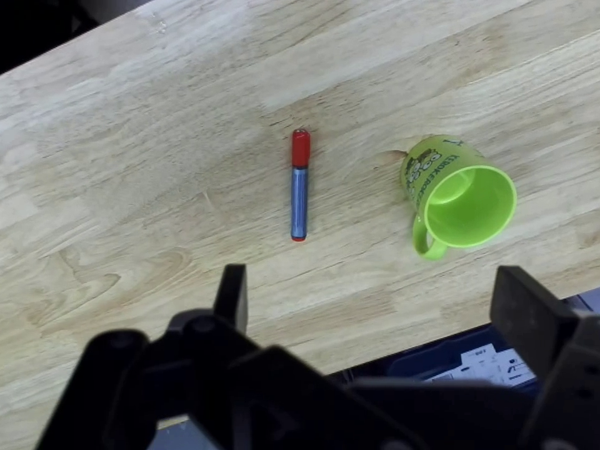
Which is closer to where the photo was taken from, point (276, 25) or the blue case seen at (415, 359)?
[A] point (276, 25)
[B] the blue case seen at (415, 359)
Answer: [A]
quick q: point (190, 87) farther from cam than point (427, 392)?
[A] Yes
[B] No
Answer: [A]
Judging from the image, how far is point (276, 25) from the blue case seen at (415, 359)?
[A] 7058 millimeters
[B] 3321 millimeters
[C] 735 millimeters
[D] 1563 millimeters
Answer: [C]
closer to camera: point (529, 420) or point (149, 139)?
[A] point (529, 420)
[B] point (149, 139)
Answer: [A]
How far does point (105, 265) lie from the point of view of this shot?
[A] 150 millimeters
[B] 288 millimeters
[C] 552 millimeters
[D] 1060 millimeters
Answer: [C]
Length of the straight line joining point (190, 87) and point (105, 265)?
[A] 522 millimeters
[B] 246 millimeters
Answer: [B]
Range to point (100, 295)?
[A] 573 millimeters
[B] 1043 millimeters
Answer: [A]
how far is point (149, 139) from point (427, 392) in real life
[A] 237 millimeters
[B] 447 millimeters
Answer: [B]
